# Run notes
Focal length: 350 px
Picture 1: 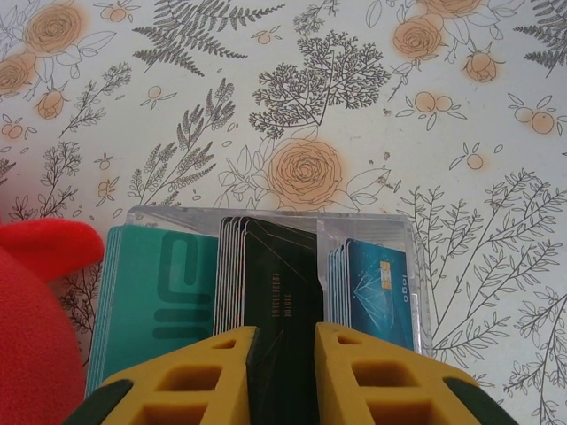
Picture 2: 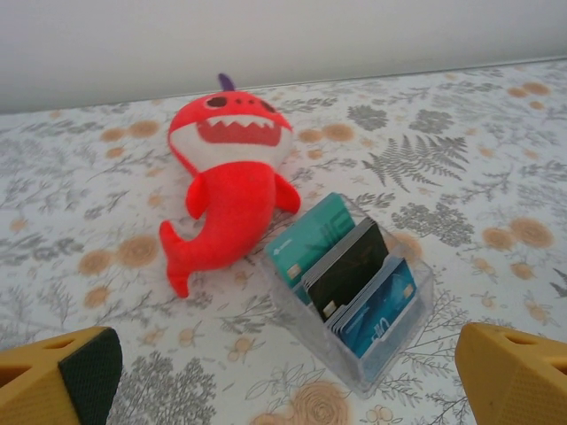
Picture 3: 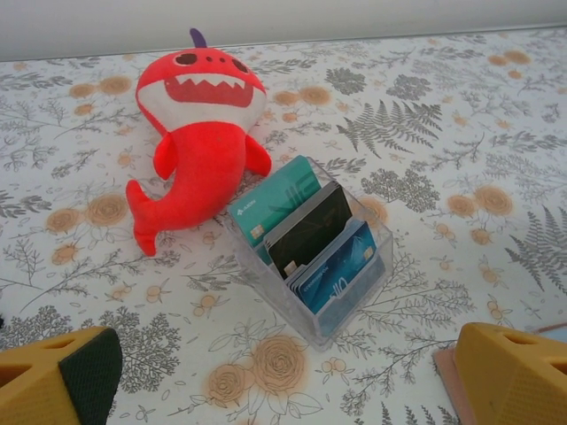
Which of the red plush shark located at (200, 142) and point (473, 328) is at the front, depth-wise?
point (473, 328)
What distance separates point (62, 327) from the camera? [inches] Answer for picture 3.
11.0 inches
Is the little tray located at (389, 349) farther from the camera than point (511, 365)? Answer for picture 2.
yes
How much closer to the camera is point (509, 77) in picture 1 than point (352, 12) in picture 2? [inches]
14.0 inches
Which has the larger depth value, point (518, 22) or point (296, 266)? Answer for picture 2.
point (518, 22)
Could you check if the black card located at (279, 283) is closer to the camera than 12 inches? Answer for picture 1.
yes
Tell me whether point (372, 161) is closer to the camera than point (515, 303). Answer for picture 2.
no
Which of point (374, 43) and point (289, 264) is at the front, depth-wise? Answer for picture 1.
point (289, 264)
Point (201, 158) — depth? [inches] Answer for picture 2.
13.1 inches
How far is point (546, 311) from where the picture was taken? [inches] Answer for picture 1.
6.3 inches
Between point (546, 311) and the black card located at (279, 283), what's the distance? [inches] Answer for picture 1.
5.2 inches
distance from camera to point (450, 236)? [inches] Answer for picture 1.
6.8 inches
